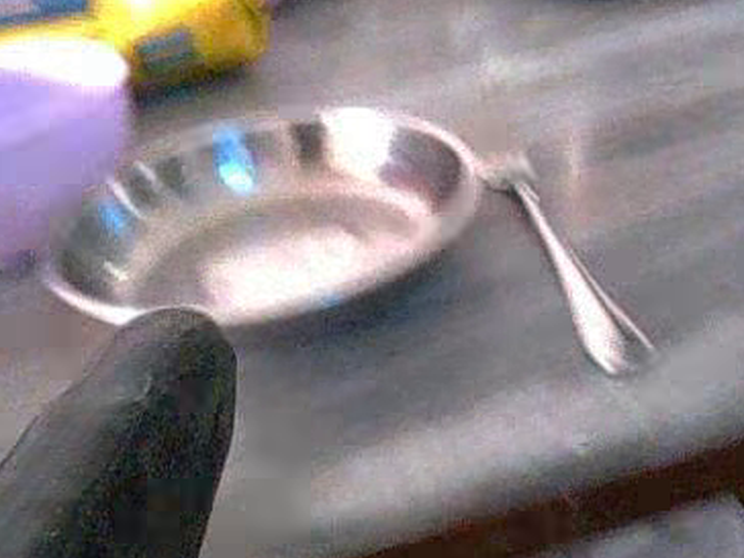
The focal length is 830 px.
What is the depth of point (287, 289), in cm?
30.8
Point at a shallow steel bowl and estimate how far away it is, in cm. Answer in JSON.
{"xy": [266, 213], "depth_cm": 33.5}
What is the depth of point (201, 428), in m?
0.089
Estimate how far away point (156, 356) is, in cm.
8.4
